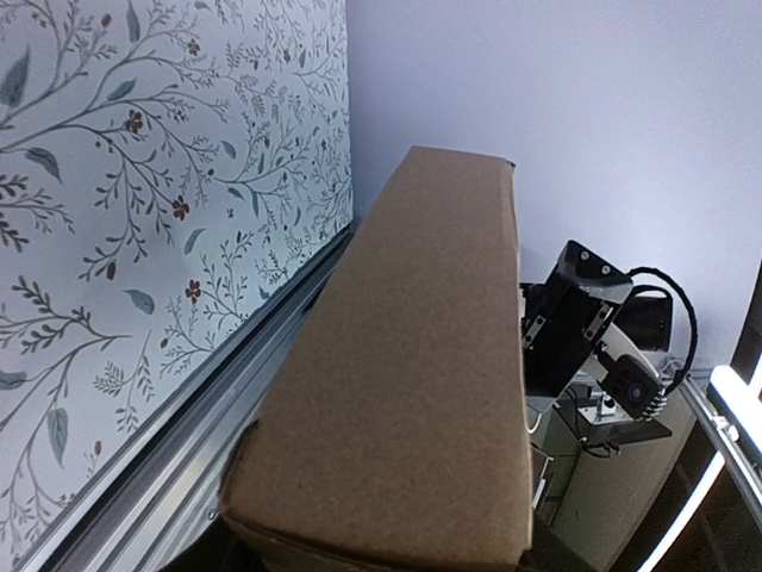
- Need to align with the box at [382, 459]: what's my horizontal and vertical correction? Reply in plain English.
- 0.1 centimeters right and 3.0 centimeters up to line up with the box at [382, 459].
